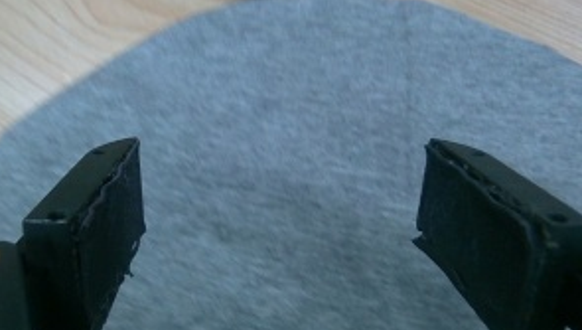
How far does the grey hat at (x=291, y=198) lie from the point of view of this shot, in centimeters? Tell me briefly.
The range from the camera to the grey hat at (x=291, y=198) is 13.4 centimeters.
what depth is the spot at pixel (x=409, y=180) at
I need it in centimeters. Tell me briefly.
The estimated depth of the spot at pixel (x=409, y=180) from the camera is 13.9 centimeters.
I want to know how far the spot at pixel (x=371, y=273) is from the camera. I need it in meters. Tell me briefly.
In this image, the depth of the spot at pixel (x=371, y=273) is roughly 0.128 meters.
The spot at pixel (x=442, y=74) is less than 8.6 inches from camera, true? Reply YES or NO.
YES
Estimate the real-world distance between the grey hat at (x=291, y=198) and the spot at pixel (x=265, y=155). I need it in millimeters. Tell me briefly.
From the grey hat at (x=291, y=198) to the spot at pixel (x=265, y=155) it is 16 millimeters.
